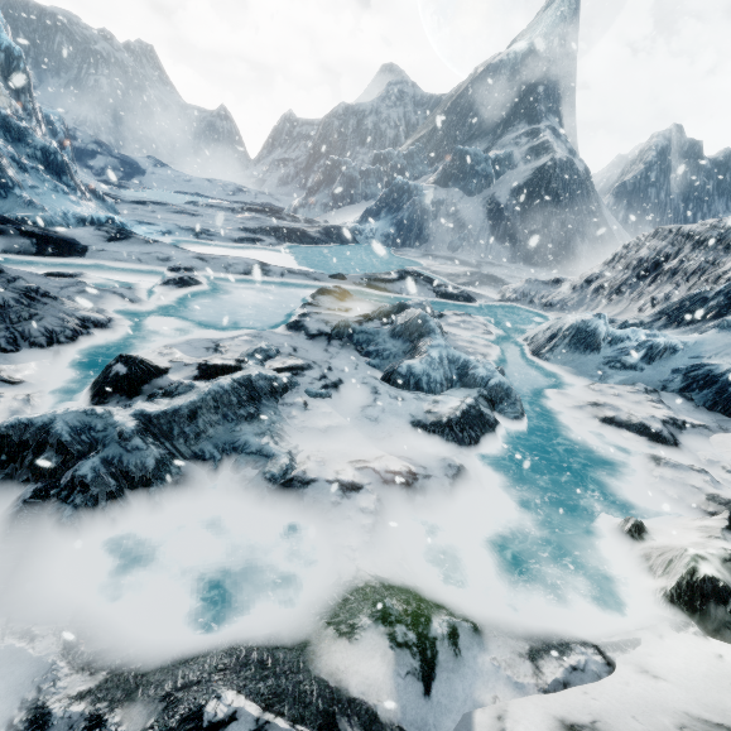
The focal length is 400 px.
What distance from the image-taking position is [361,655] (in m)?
3.05

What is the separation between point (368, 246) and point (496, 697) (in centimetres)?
3447

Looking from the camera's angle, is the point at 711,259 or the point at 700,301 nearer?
the point at 700,301

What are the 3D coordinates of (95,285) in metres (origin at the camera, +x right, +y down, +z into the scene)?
(-7.67, -2.26, 11.49)

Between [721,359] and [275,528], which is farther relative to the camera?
[721,359]

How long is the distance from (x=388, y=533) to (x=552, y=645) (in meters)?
1.84

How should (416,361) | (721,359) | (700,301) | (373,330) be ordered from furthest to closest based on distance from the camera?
(700,301) > (721,359) > (373,330) > (416,361)

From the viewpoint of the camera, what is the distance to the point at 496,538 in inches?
198

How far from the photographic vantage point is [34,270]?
1220cm

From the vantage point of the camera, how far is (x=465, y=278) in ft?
76.8

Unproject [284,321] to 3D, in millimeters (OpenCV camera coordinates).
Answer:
(-2300, -1256, 11511)

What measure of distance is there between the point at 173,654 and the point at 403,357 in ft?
22.2

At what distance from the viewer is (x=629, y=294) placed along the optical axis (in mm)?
17803

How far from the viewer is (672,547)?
4.63 m

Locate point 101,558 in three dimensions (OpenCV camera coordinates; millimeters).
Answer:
(-2550, 1867, 3880)

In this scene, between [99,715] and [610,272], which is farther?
[610,272]

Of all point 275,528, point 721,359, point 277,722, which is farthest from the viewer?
point 721,359

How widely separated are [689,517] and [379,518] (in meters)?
4.77

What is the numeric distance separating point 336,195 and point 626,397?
44466 mm

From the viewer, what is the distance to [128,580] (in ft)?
12.3

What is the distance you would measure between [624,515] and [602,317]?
24.3 ft

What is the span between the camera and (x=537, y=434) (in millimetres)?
7975

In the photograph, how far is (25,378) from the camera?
6.11 m
